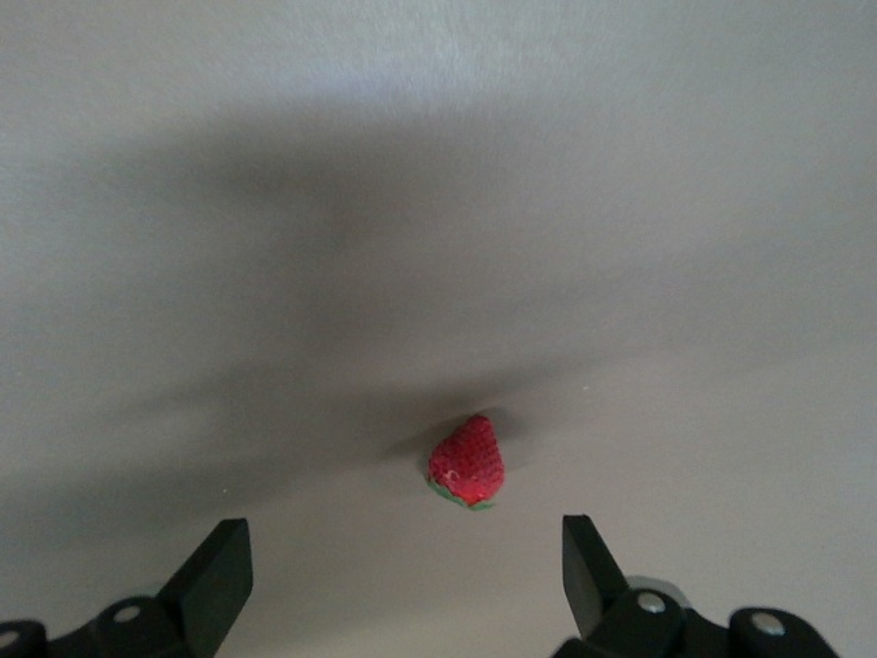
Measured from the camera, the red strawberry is 0.213 m away.
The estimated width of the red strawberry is 0.030 m.
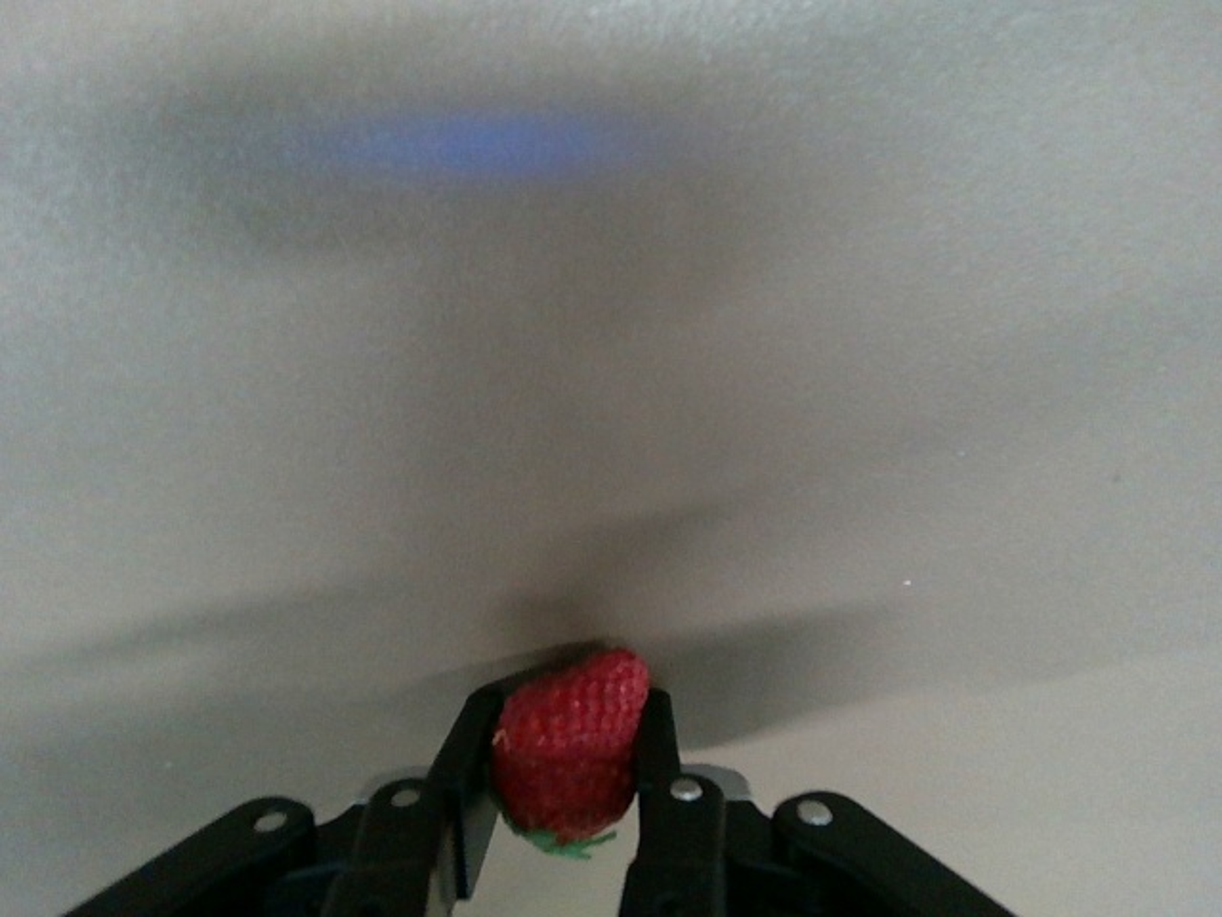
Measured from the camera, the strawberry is 0.134 m away.
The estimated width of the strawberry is 0.026 m.
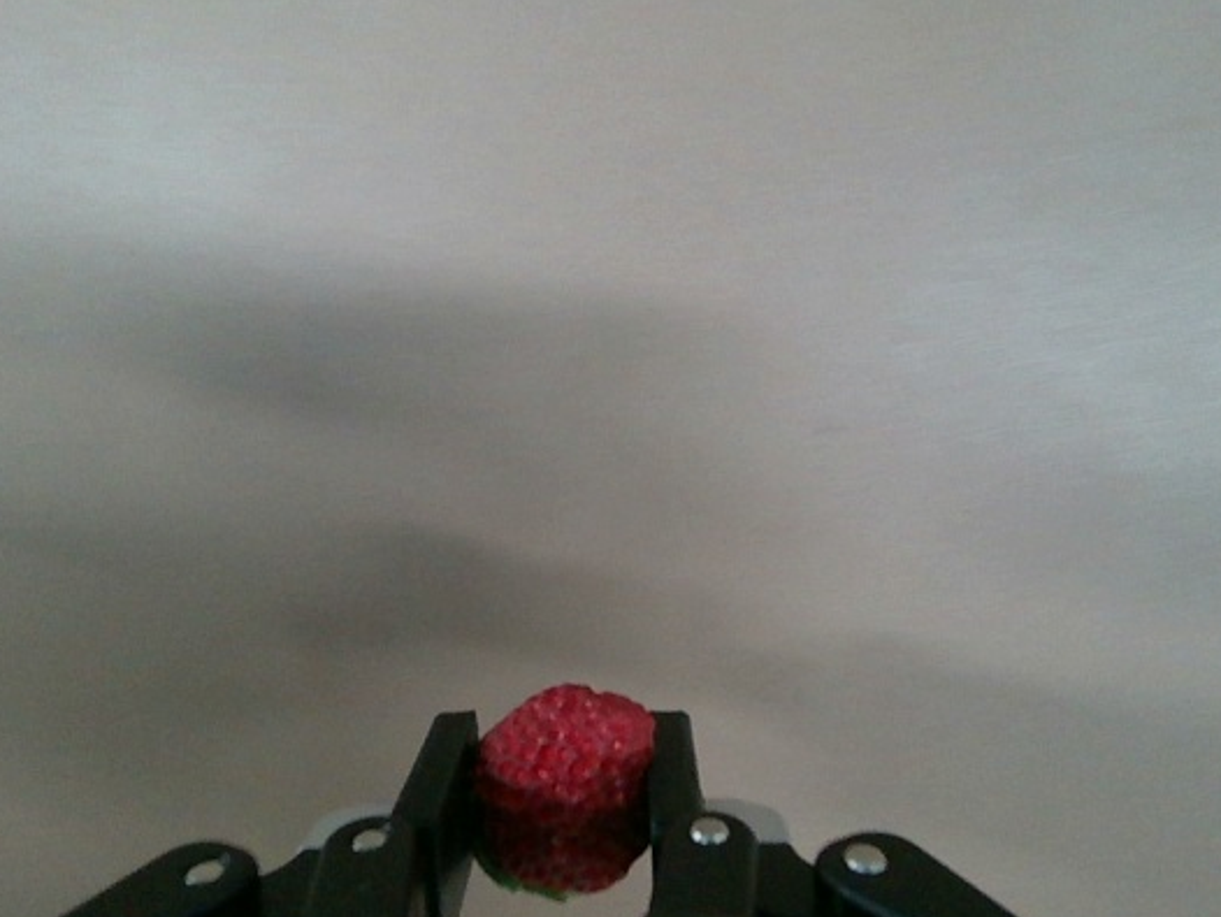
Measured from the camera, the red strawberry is 0.137 m away.
